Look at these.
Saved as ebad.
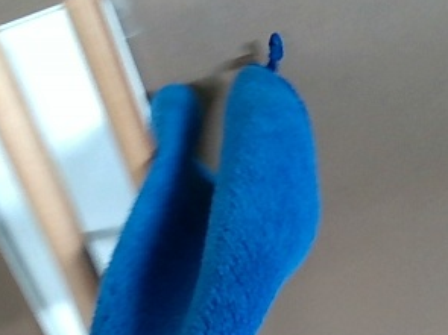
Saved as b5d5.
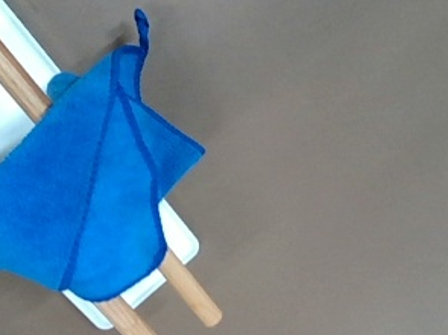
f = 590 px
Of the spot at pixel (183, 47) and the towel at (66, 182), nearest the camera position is the towel at (66, 182).
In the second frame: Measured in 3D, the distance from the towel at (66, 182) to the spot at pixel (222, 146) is 20.0 cm.
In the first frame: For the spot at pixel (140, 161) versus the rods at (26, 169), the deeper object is the spot at pixel (140, 161).
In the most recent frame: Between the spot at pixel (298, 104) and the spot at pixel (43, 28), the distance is 20.6 cm.
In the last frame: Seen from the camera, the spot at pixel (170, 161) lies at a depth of 36.9 cm.
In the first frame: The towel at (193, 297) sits 14.9 cm from the camera.
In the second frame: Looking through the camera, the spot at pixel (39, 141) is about 28.4 cm away.
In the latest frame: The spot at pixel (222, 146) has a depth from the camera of 47.2 cm.
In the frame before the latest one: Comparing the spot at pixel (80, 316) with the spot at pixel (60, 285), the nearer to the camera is the spot at pixel (80, 316).
